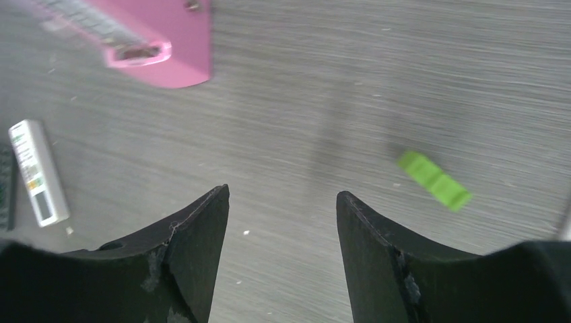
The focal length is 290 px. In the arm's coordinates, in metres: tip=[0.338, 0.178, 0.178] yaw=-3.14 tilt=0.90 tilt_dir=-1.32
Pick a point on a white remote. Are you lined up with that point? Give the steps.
White remote: pixel (44, 190)
Spot straight below the gripper: (329, 176)
Gap right in the image: about -0.388 m
Gap up in the image: about -0.028 m
Image right, in the arm's axes = (cos(yaw), sin(yaw)) = (cos(-3.14), sin(-3.14)) = (-1.000, -0.002)
Image up, in the arm's axes = (-sin(yaw), cos(yaw)) = (0.002, -1.000)
Move = gap right * image right + gap up * image up = -0.388 * (-1.000, -0.002) + (-0.028) * (0.002, -1.000) = (0.388, 0.029) m
New position = tip + move = (0.338, 0.178) + (0.388, 0.029) = (0.726, 0.207) m
Distance to move = sqrt(0.388^2 + 0.029^2) = 0.389 m
Lined up (within 0.02 m)? 0.389 >= 0.02, so no
